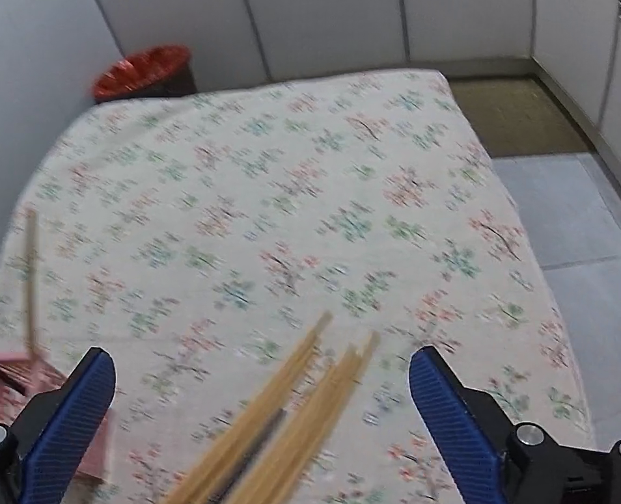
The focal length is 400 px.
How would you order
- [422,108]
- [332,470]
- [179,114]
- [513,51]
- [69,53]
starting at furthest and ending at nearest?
[513,51] > [69,53] > [179,114] > [422,108] > [332,470]

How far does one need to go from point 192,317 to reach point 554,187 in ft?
2.634

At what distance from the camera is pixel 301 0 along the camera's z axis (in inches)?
34.82

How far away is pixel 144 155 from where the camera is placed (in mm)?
521

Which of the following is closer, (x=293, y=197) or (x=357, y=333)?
(x=357, y=333)

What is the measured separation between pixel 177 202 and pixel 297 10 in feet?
2.441

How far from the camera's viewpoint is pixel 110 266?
40.4 cm

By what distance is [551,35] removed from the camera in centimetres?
81.8

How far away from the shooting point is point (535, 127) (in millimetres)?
900

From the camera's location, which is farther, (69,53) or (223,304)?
(69,53)

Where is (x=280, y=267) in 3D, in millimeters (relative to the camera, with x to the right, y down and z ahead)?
(-28, 14, 367)

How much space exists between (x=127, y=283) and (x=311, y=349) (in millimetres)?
208

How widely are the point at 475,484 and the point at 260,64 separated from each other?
3.708 feet

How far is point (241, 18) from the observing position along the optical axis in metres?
0.918

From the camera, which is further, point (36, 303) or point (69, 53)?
point (69, 53)

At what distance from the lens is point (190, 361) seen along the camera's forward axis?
1.051 feet

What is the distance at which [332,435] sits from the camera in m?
0.264

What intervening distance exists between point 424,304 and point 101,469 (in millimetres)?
297

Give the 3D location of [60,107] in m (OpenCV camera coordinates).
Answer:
(-0.552, -0.327, 0.729)

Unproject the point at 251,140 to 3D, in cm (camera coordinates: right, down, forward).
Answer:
(-7.3, -14.3, 49.4)

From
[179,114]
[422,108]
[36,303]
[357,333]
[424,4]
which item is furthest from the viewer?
[424,4]

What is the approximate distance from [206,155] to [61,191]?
224 mm

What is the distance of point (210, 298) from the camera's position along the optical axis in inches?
14.09
